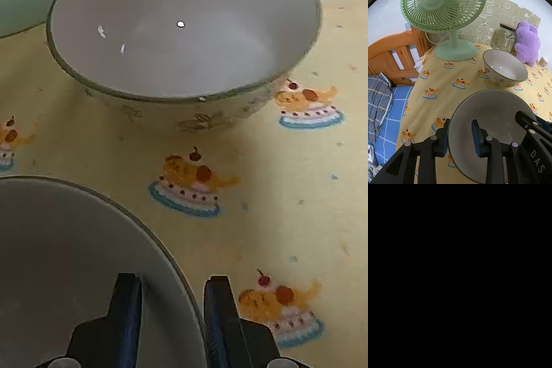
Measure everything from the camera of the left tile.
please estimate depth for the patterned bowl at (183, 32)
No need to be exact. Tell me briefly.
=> The patterned bowl at (183, 32) lies at roughly 221 mm from the camera.
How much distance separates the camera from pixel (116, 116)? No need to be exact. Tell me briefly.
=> Relative to the camera, pixel (116, 116) sits at a depth of 233 mm.
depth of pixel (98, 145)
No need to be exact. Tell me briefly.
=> Along the camera's viewing axis, pixel (98, 145) is 225 mm out.
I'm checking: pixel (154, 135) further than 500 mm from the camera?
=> nope
